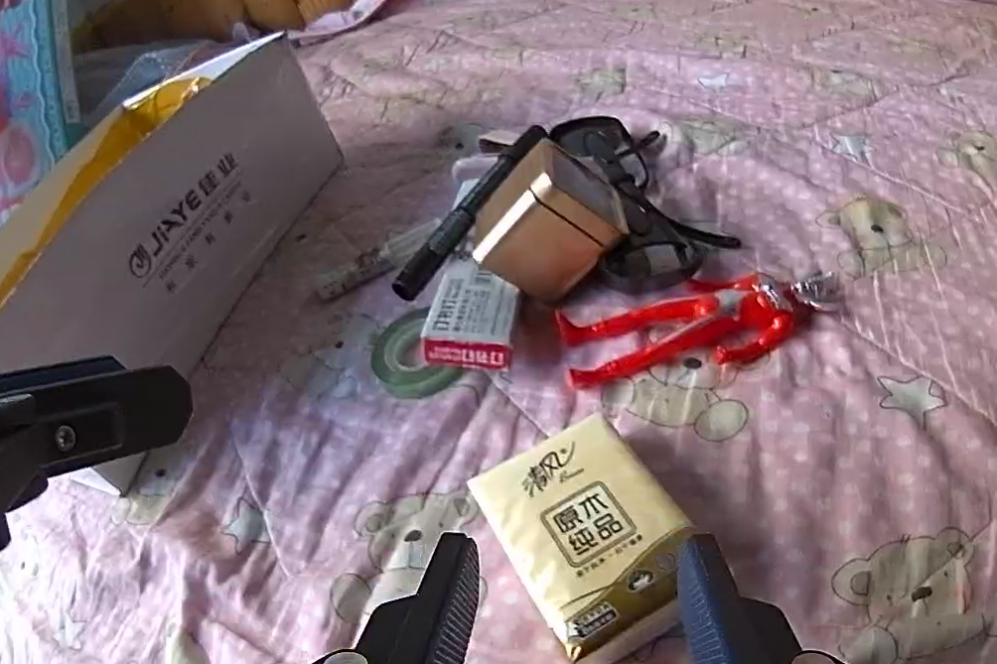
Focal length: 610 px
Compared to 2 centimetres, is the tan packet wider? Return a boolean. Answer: true
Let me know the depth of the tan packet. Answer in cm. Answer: 16.8 centimetres
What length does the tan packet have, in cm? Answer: 6.9 centimetres
